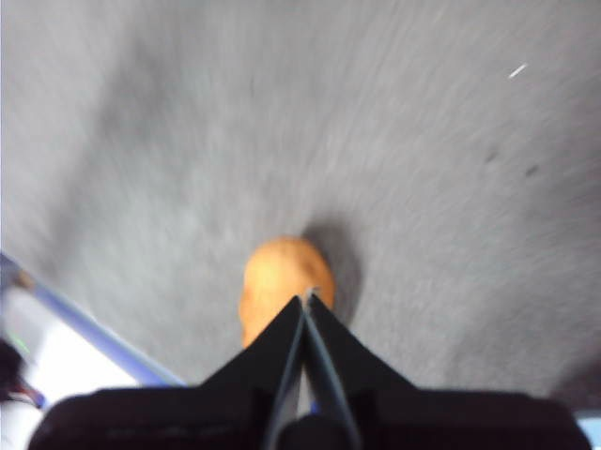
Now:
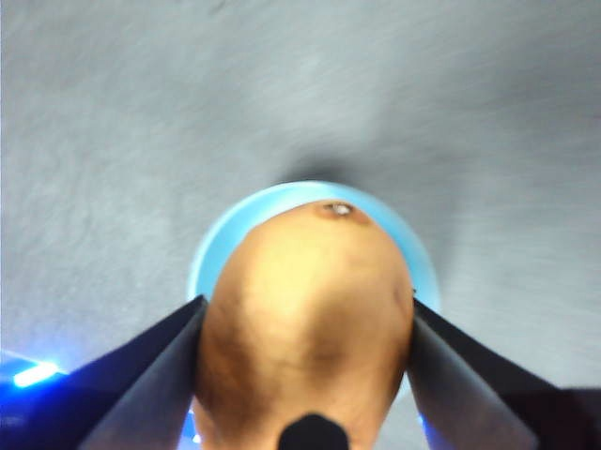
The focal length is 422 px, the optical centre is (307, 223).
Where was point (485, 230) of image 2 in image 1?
out of view
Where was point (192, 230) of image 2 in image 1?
hidden
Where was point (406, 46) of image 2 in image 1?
out of view
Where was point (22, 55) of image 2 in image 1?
[323, 201]
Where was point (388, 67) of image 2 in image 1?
out of view
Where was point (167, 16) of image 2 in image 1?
[465, 179]
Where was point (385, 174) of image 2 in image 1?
out of view
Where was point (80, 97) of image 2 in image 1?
[370, 245]
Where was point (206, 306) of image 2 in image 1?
on the gripper
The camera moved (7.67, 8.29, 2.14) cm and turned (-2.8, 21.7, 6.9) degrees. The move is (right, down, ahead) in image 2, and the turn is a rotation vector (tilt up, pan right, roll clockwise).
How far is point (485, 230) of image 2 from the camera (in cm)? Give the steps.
Same point in image 1: out of view, so can't triangulate
Estimated depth ≈ 25.7 cm
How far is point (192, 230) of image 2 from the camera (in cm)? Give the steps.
Same point in image 1: hidden, so can't triangulate
Estimated depth ≈ 26.8 cm
